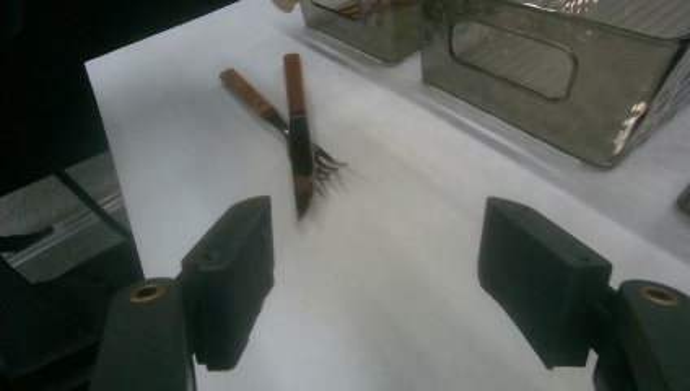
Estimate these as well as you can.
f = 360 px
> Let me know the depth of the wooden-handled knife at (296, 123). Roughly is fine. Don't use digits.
twenty-seven centimetres
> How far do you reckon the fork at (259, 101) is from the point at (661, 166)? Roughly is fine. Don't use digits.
twenty-seven centimetres
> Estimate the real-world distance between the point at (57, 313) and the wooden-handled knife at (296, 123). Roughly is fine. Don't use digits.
twenty centimetres
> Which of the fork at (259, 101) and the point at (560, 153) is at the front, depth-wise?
the point at (560, 153)
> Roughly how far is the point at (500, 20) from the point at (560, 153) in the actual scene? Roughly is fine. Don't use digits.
nine centimetres
